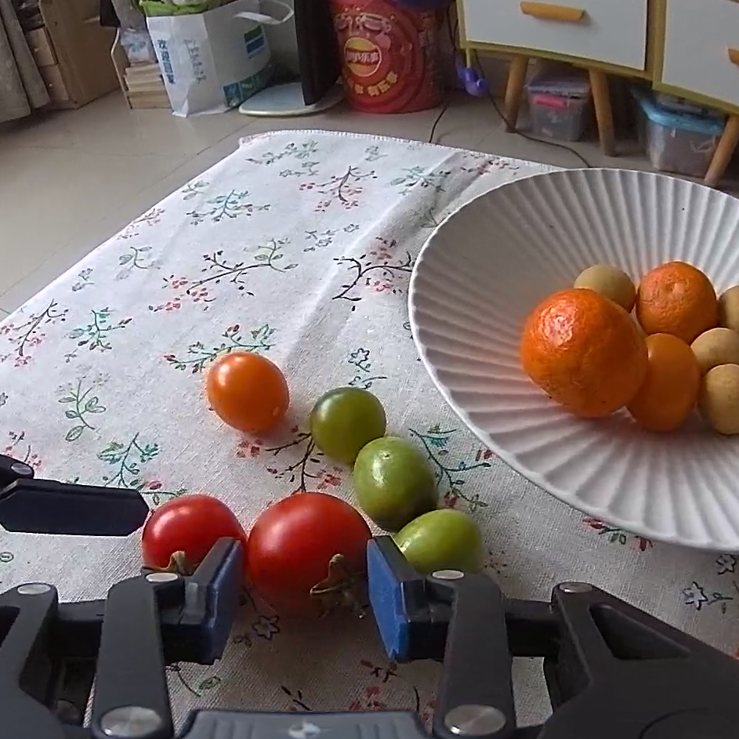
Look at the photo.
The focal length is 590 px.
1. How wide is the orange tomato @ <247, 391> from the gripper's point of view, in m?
0.037 metres
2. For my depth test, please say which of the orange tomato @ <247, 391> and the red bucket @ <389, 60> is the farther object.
the red bucket
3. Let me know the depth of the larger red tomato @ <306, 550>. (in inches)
6.3 inches
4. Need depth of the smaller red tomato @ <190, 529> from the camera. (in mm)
165 millimetres
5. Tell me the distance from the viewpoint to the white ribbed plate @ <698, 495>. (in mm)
145 millimetres
